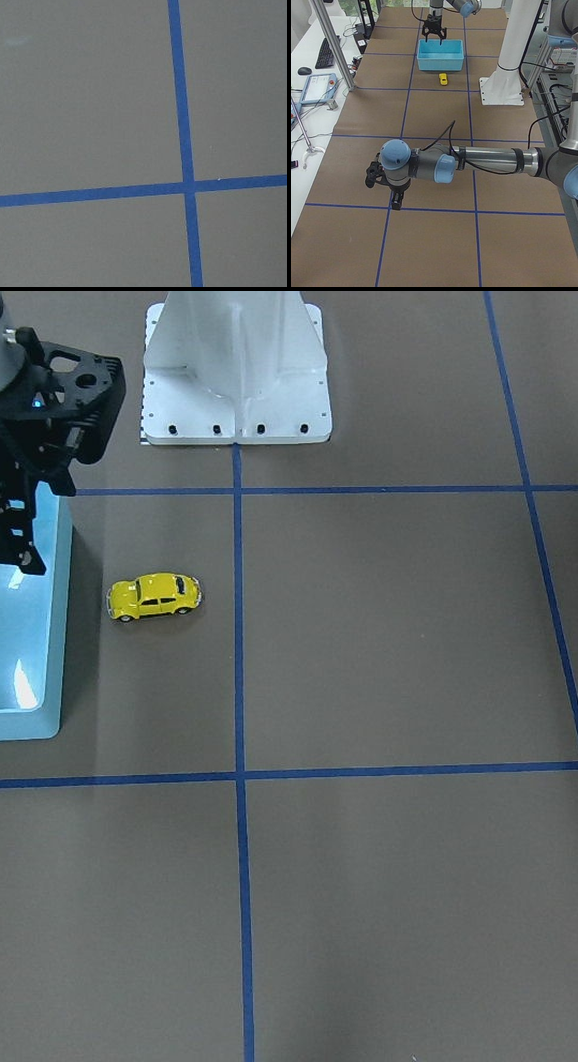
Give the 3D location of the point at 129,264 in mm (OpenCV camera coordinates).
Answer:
(-13, 107, 372)

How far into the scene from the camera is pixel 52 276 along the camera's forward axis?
0.375 meters

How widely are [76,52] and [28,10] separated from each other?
2.33 inches

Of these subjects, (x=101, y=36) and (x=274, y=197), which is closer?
(x=274, y=197)

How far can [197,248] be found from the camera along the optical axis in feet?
1.213

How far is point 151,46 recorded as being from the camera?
39.5 centimetres

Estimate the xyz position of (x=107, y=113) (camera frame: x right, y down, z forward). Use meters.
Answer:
(-0.032, -0.027, 0.390)

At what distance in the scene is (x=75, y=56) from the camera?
0.399 m

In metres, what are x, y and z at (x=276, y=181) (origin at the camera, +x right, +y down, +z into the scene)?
(0.120, 0.034, 0.373)

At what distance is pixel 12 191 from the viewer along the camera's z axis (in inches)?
15.23

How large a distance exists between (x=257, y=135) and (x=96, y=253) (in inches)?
7.03

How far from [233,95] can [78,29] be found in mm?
154

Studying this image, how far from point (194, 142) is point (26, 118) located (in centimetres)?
15.2

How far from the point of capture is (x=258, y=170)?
1.231 feet

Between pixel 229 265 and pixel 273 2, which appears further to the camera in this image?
pixel 273 2

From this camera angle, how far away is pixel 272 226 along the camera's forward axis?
368 mm

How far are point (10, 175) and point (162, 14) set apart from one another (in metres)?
0.200

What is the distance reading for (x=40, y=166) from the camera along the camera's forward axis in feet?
1.273

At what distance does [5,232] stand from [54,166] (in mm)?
72

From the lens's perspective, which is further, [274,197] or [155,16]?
[155,16]

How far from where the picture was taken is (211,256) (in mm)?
368
